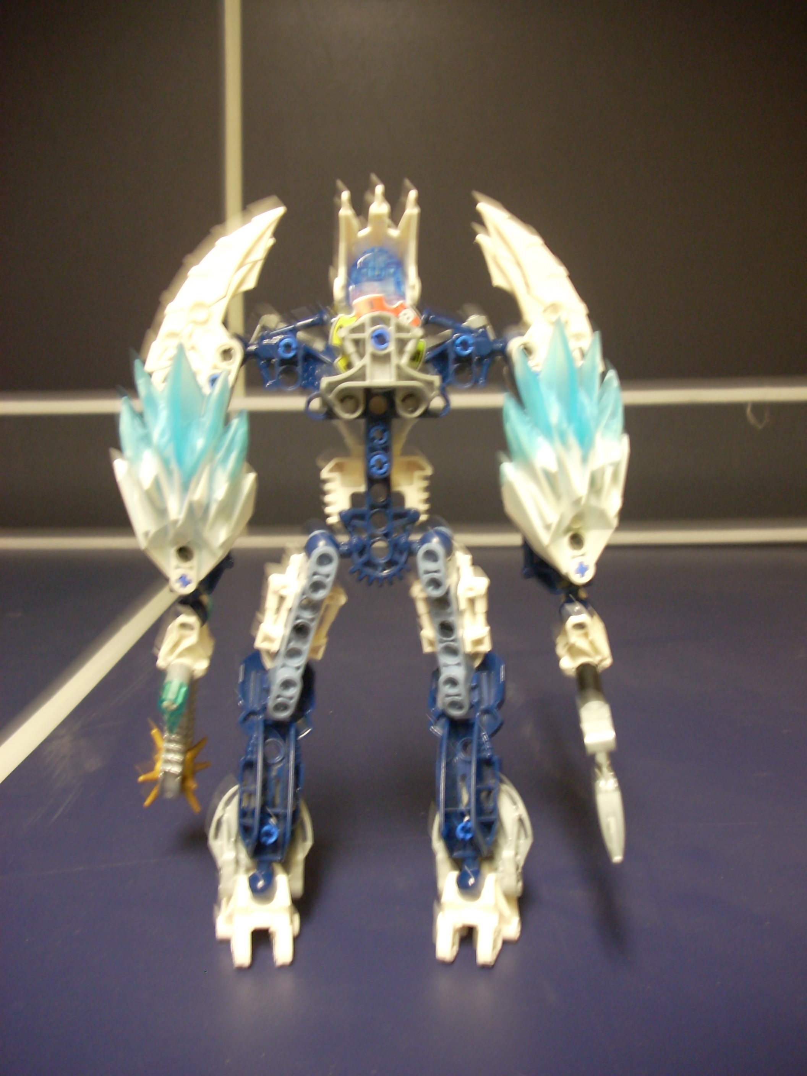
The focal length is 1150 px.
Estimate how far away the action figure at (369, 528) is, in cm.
30.3
